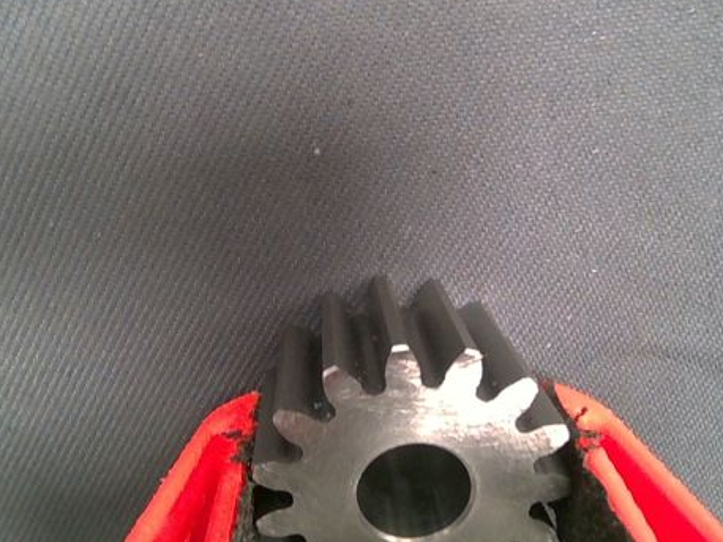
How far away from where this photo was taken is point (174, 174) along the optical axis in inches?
3.41

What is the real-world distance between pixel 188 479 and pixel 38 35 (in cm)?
6.1

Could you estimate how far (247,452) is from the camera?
8.1 centimetres

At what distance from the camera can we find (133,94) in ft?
0.27

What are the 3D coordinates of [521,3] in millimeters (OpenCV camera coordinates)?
(22, -36, 83)

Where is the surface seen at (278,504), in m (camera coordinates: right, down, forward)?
(-0.010, 0.029, 0.076)

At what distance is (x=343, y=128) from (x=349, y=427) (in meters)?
0.04

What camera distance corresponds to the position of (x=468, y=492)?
7.7 cm

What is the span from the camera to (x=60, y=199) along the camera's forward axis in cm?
8.7

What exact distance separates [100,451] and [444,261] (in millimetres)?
65

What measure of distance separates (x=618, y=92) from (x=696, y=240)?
0.03m

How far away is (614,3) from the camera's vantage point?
0.276 feet

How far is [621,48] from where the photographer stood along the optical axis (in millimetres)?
86

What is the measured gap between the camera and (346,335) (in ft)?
0.27

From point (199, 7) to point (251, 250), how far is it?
3.4 centimetres

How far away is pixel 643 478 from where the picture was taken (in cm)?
7.3

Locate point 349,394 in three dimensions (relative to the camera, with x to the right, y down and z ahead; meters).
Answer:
(-0.001, 0.014, 0.071)
